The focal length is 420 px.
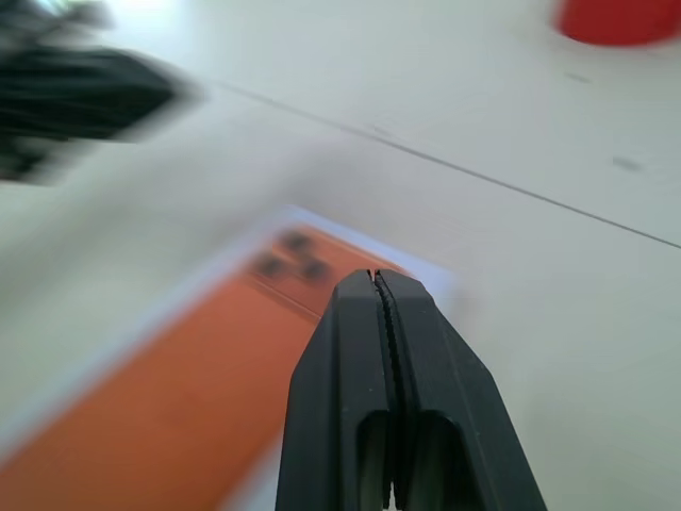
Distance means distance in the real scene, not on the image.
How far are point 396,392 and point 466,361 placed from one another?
0.013 metres

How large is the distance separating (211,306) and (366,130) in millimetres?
186

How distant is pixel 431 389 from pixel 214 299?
164 mm

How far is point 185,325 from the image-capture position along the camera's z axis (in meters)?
0.200

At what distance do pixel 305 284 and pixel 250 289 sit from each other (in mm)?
28

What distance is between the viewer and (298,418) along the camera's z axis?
61 mm

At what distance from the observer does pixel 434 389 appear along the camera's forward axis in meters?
0.061

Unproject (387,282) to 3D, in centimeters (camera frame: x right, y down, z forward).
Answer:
(1.1, 0.6, 8.4)

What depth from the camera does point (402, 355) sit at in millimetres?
67

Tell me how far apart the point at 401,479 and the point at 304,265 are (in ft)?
0.496

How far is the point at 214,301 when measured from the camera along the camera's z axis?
0.677 feet

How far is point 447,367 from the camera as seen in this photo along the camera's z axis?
6.5 centimetres

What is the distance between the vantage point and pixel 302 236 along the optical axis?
0.732 ft

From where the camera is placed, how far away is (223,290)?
0.210 meters

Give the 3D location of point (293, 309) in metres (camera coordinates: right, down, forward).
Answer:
(-0.019, 0.025, 0.195)

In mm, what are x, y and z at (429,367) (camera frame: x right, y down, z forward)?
(14, 17, 64)

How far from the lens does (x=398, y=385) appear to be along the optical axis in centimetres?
6.5
